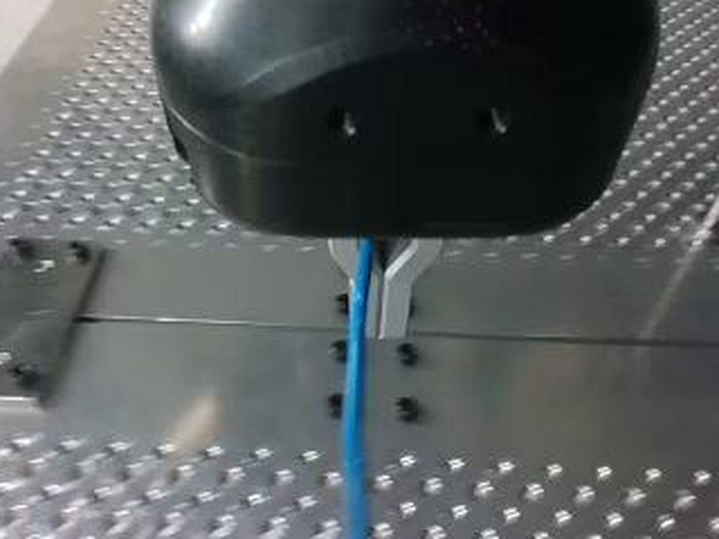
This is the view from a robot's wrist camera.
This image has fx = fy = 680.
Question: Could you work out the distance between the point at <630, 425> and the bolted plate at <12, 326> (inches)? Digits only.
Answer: 11.1

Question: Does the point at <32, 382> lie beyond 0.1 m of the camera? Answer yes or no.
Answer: Yes

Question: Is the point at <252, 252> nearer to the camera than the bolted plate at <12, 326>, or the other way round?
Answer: bolted plate at <12, 326>

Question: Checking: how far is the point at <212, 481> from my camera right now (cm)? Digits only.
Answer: 27.0

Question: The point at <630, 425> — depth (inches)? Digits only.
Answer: 11.7

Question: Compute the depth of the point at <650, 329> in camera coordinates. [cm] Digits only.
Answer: 33.8

